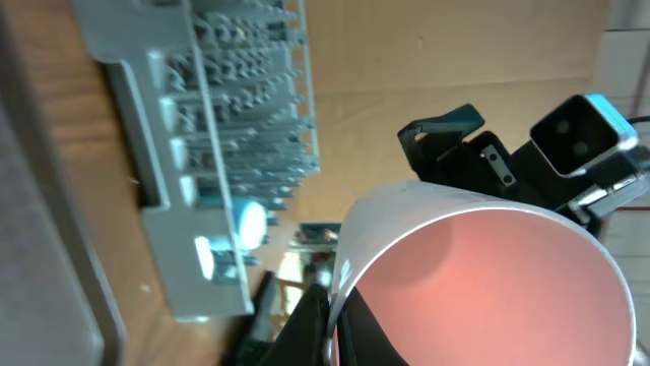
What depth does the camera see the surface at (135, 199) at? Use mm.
345 millimeters.
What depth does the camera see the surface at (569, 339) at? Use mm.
102 millimeters.
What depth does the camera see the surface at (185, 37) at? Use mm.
279 millimeters.
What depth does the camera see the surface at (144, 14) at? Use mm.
275 millimeters.
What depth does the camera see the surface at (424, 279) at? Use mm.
140 millimeters.
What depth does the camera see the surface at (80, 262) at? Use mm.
279 millimeters.
